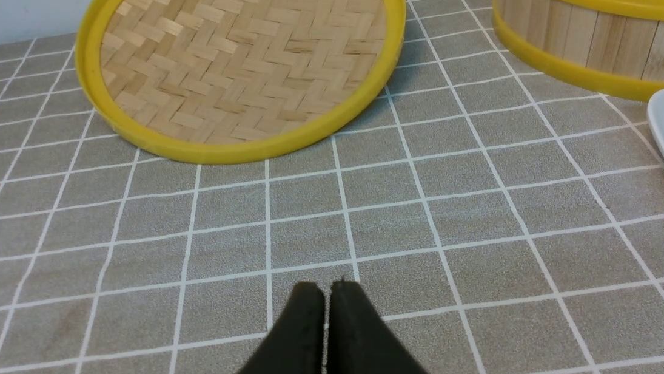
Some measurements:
Distance from camera: which is greater, the spot at x=390, y=134 or the spot at x=315, y=269? the spot at x=390, y=134
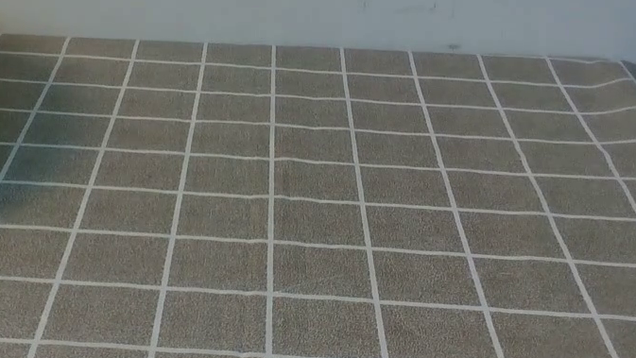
Distance from camera: which is greater, the spot at x=29, y=230 or the spot at x=592, y=123? the spot at x=592, y=123
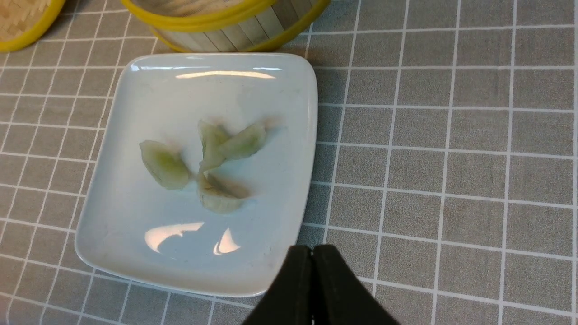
Distance from camera: which is greater, the spot at x=83, y=185 or the spot at x=69, y=39? the spot at x=69, y=39
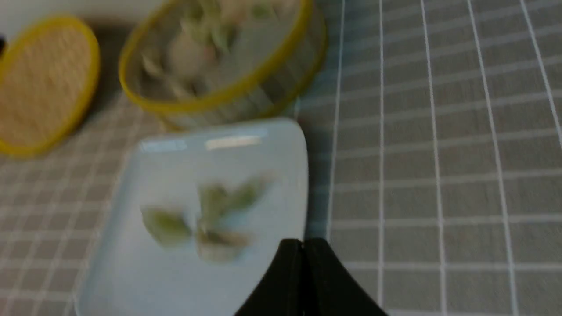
Distance from camera: which is greater, the spot at x=235, y=237 or the spot at x=173, y=16? the spot at x=173, y=16
